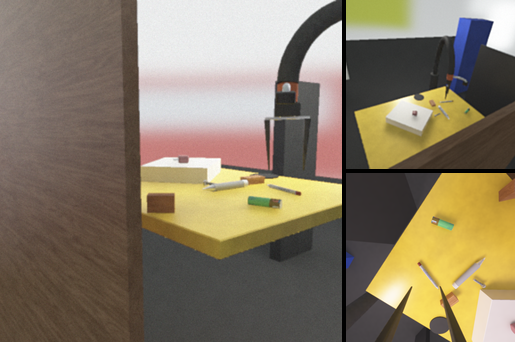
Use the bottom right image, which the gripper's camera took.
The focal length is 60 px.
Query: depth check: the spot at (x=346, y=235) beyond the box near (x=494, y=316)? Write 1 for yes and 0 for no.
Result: 1
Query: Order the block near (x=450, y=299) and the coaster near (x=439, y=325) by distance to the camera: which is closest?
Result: It looks like the block is nearer.
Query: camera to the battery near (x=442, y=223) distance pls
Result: 17.0 centimetres, roughly.
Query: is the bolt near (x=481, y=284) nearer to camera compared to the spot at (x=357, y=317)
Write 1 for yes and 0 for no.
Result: 1
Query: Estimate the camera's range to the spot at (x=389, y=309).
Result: Estimated at 106.6 centimetres.
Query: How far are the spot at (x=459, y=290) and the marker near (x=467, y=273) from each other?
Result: Roughly 7.7 centimetres in a straight line.
